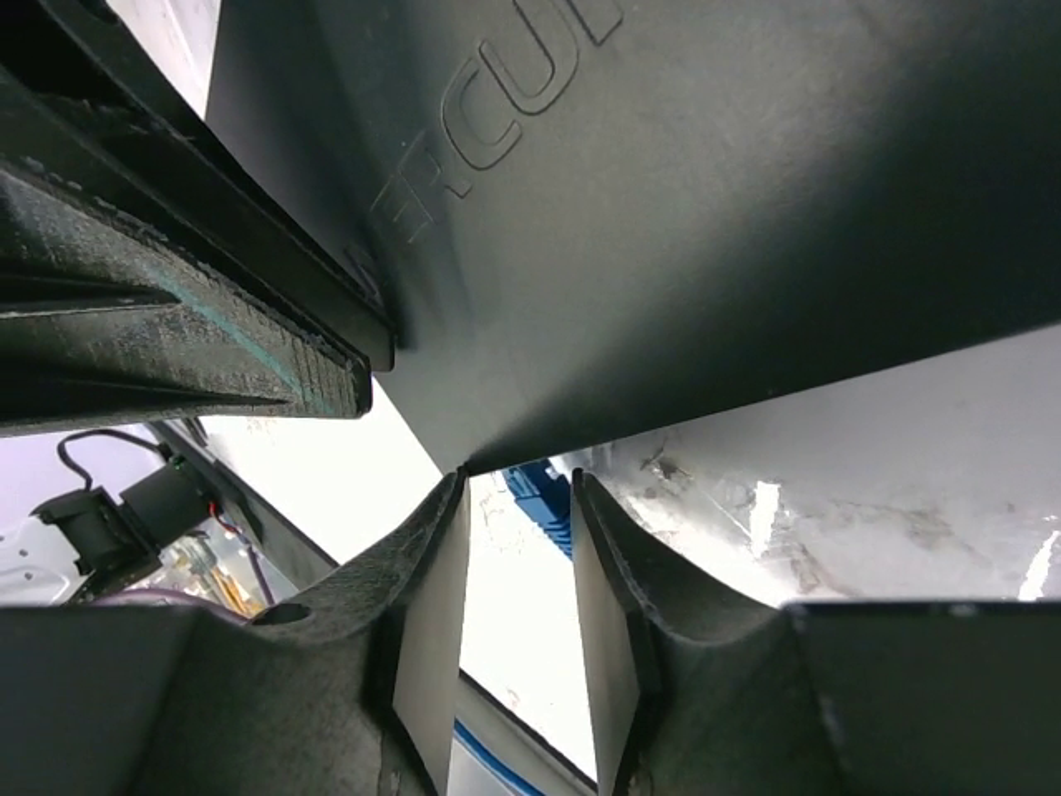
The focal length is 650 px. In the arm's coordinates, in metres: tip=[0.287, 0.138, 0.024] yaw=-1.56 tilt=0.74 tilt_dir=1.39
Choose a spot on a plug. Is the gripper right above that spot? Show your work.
Plug: at (539, 495)
Spot straight below the gripper: (529, 481)
Offset right in the picture ≈ 0.004 m
Offset up in the picture ≈ -0.002 m
Picture right, in the arm's axes = (cos(yaw), sin(yaw)) = (cos(-1.56), sin(-1.56)) = (0.011, -1.000)
Picture up, in the arm's axes = (-sin(yaw), cos(yaw)) = (1.000, 0.011)
Move = offset right × picture right + offset up × picture up = 0.004 × (0.011, -1.000) + (-0.002) × (1.000, 0.011) = (-0.002, -0.004) m
Goal = tip + move = (0.287, 0.138) + (-0.002, -0.004) = (0.285, 0.134) m
Distance to move = √((-0.002)² + (-0.004)²) = 0.004 m
Lined up (within 0.02 m)? 0.004 < 0.02, so yes
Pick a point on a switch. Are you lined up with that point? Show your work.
Switch: at (697, 199)
Spot straight below the gripper: (529, 481)
Offset right in the picture ≈ 0.036 m
Offset up in the picture ≈ 0.085 m
Picture right, in the arm's axes = (cos(yaw), sin(yaw)) = (cos(-1.56), sin(-1.56)) = (0.011, -1.000)
Picture up, in the arm's axes = (-sin(yaw), cos(yaw)) = (1.000, 0.011)
Move = offset right × picture right + offset up × picture up = 0.036 × (0.011, -1.000) + 0.085 × (1.000, 0.011) = (0.085, -0.035) m
Goal = tip + move = (0.287, 0.138) + (0.085, -0.035) = (0.372, 0.103) m
Distance to move = √(0.085² + (-0.035)²) = 0.092 m
Lined up (within 0.02 m)? 0.092 ≥ 0.02, so no
